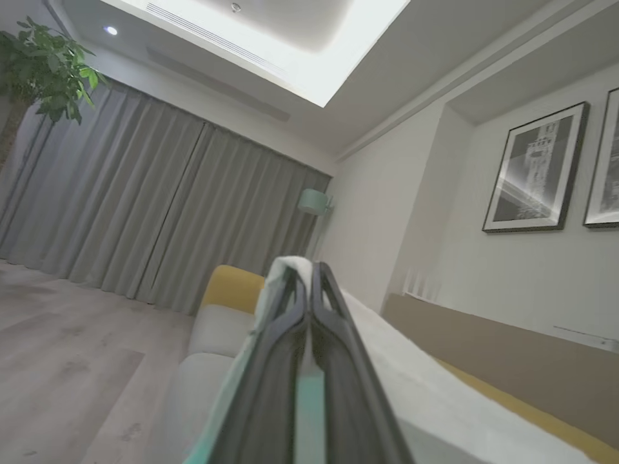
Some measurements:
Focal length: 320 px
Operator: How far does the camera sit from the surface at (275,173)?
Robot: 364.3 centimetres
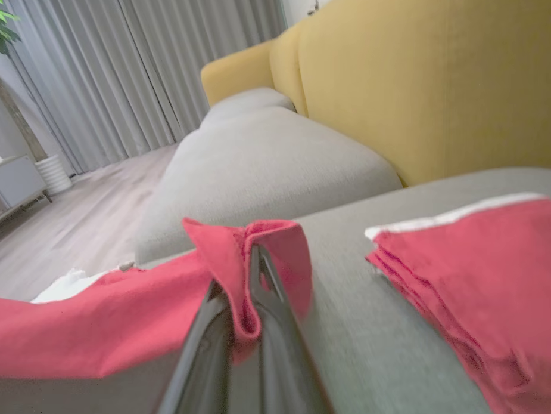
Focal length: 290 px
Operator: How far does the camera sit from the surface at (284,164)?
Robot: 62.7 centimetres
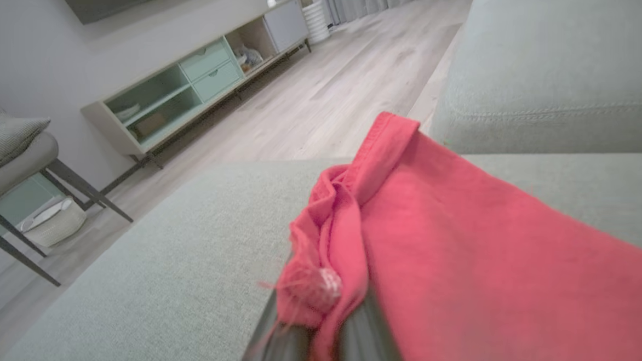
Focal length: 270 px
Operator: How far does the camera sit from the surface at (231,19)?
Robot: 245.4 centimetres
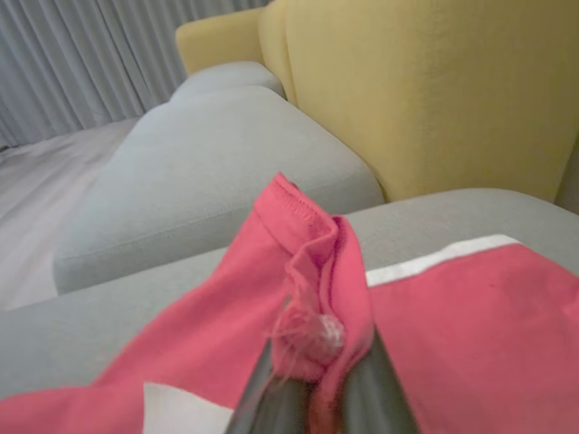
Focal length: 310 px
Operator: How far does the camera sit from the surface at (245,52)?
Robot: 240.2 centimetres
